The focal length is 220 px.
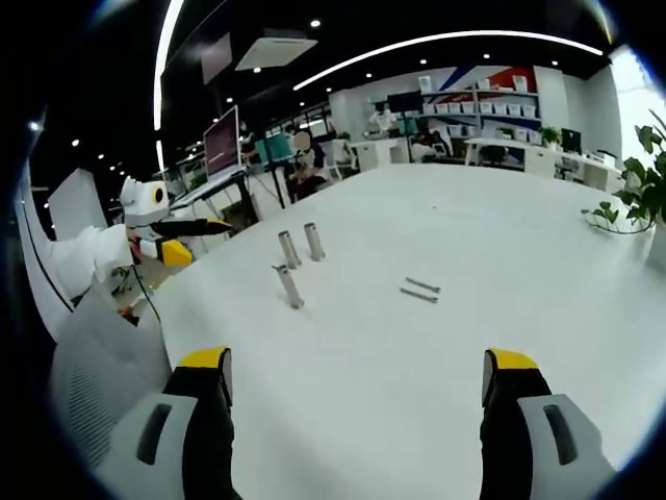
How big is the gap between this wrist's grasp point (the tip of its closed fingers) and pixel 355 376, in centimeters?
7.9

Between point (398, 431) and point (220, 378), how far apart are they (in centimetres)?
14.0

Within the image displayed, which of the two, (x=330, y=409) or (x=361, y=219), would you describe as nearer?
(x=330, y=409)

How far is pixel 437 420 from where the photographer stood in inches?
5.05

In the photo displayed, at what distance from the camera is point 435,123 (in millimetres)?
4101

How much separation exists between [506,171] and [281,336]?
100.3 cm

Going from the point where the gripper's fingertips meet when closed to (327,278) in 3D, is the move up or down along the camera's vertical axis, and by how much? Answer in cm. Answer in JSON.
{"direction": "up", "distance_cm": 2.6}

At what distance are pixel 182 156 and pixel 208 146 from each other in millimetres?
4810

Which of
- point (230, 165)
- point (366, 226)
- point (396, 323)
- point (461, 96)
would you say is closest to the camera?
point (396, 323)

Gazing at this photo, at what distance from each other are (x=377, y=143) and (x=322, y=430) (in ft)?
11.342

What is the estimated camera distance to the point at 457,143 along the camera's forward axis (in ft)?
12.658

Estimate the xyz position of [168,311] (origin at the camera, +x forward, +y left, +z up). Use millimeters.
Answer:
(331, 359, -115)

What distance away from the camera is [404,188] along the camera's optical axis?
2.206 feet

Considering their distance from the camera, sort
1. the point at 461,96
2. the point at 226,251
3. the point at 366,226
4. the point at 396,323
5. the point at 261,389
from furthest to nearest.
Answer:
1. the point at 461,96
2. the point at 226,251
3. the point at 366,226
4. the point at 396,323
5. the point at 261,389

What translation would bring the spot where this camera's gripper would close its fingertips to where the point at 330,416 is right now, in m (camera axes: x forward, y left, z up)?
(0.027, 0.017, -0.076)

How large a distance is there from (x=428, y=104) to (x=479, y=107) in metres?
1.226

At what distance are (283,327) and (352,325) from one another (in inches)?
3.42

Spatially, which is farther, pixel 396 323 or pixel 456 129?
pixel 456 129

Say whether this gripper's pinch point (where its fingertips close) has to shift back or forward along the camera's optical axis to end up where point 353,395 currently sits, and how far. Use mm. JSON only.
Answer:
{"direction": "forward", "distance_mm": 42}

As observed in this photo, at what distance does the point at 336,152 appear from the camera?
9.853 ft

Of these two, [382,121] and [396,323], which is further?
[382,121]

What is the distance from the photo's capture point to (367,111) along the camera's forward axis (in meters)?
4.692

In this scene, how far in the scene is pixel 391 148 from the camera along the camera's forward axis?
3.335 metres

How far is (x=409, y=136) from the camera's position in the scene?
3433 millimetres

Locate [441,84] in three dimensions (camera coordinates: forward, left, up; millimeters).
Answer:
(3579, -2198, 3882)

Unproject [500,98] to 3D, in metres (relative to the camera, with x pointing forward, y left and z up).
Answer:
(2.836, -3.196, 3.238)

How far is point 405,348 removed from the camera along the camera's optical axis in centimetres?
20.0
